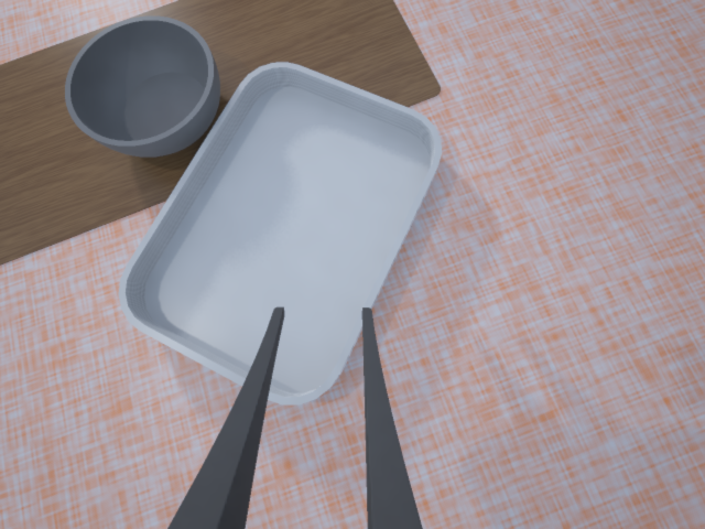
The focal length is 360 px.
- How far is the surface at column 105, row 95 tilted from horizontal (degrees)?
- Approx. 58°
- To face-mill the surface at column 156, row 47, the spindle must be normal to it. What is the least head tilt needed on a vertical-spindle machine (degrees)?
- Approx. 64°
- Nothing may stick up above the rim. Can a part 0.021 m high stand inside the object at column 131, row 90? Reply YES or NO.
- YES
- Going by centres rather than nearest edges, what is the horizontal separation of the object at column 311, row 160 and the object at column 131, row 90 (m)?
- Approx. 0.170 m
